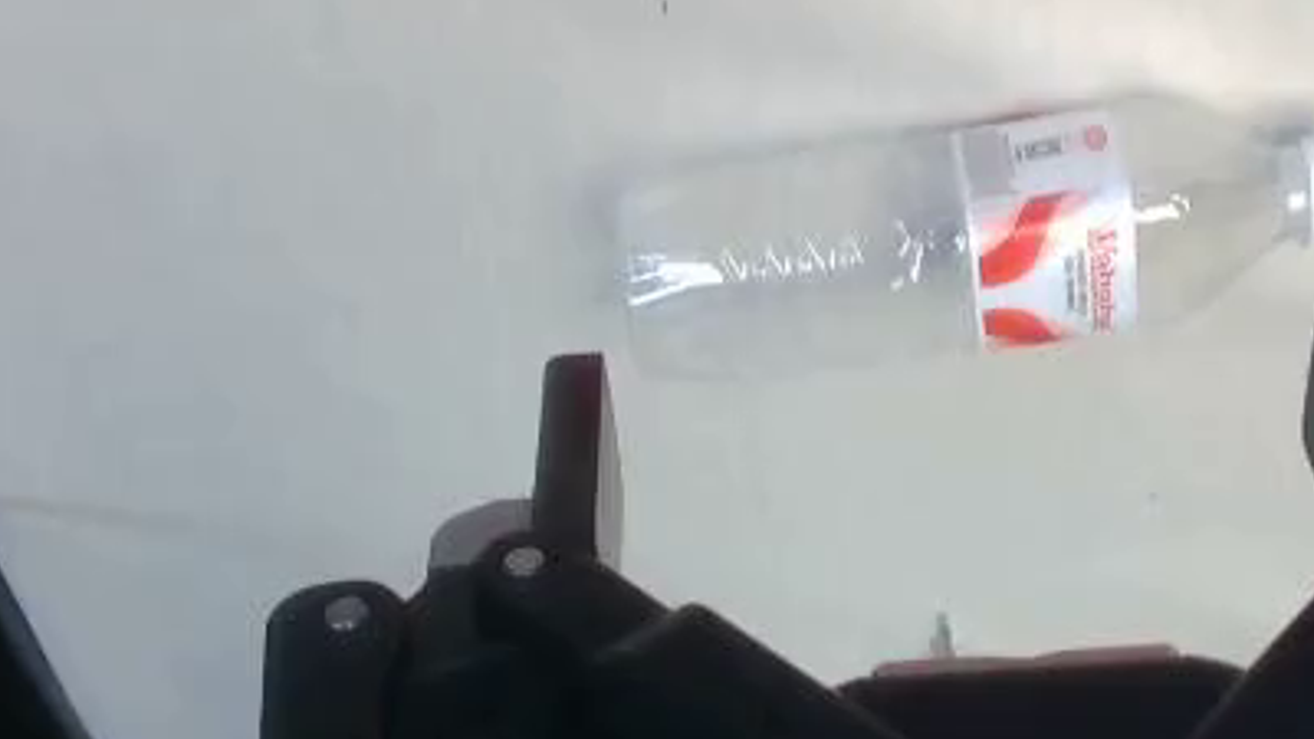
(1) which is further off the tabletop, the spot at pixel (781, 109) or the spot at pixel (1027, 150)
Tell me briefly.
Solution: The spot at pixel (1027, 150) is higher.
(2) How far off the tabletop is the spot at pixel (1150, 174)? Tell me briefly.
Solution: It's 1.7 inches up.
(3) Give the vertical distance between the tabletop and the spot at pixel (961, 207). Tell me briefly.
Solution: It's 1.9 inches up.
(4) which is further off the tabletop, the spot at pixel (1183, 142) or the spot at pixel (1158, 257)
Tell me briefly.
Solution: It's the spot at pixel (1158, 257).
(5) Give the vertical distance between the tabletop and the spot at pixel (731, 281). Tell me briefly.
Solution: Its height is 1.1 inches.
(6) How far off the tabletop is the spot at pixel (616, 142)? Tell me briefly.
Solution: Its height is 0.0 inches.
